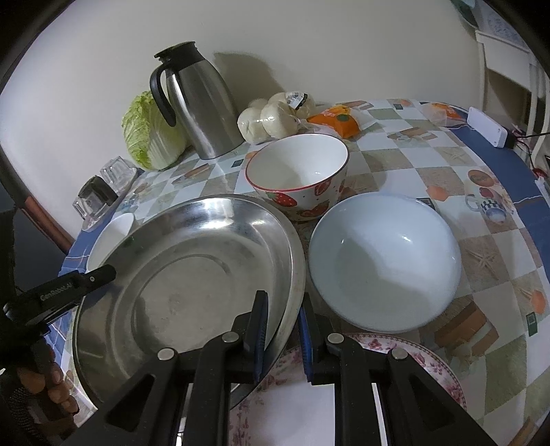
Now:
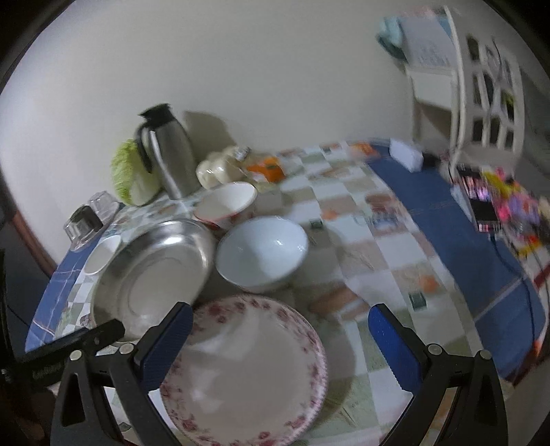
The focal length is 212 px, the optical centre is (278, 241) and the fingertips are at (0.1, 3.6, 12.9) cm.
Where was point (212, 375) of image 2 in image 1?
out of view
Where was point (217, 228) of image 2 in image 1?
[289, 203]
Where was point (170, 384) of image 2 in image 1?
out of view
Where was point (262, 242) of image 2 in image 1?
[376, 234]
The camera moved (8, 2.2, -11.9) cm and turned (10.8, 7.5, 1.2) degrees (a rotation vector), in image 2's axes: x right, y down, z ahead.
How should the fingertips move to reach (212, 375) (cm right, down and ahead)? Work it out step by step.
Match in image 1: out of view, so can't triangulate
Estimated depth ≈ 18.9 cm
Right of the camera ≈ -7.3 cm
Down from the camera ≈ 14.7 cm
From the fingertips = (right, down, depth) - fingertips = (-7.3, 14.7, 18.9) - (0.1, 3.6, 12.9) = (-7.4, 11.1, 6.0) cm
Would the fingertips close on that exact spot? no
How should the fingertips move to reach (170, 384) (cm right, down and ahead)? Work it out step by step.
Match in image 1: out of view, so can't triangulate
Estimated depth ≈ 17.1 cm
Right of the camera ≈ -12.0 cm
Down from the camera ≈ 15.9 cm
From the fingertips = (right, down, depth) - fingertips = (-12.0, 15.9, 17.1) - (0.1, 3.6, 12.9) = (-12.1, 12.3, 4.2) cm
Would the fingertips close on that exact spot? no
